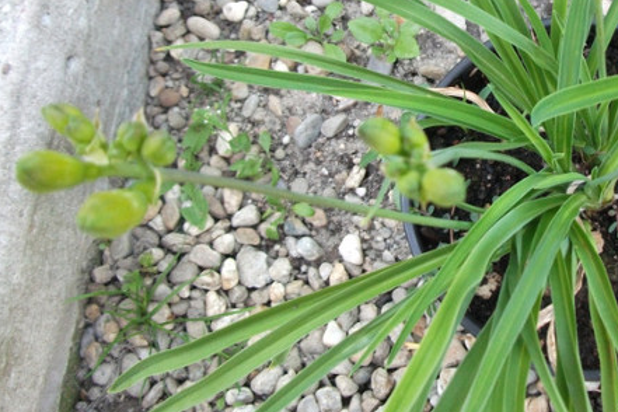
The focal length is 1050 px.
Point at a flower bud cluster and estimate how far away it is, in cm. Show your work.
Location: (101, 163)
Opposite edges: (21, 157), (159, 181)
Size in pixels = sqrt((159 - 21)^2 + (181 - 157)^2) = 140 px
True size ≈ 6.1 cm
Distance from the camera = focal length * true size / size in pixels = 1050 * 6.1 / 140 = 45.8 cm
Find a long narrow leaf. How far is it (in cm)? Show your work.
Location: (279, 317)
Opposite edges: (111, 387), (447, 252)
Size in pixels = sqrt((447 - 111)^2 + (387 - 252)^2) = 362 px
True size ≈ 21.2 cm
Distance from the camera = focal length * true size / size in pixels = 1050 * 21.2 / 362 = 61.5 cm
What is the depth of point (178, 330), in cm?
84.6
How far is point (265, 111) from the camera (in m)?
0.90
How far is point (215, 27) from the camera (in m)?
0.93
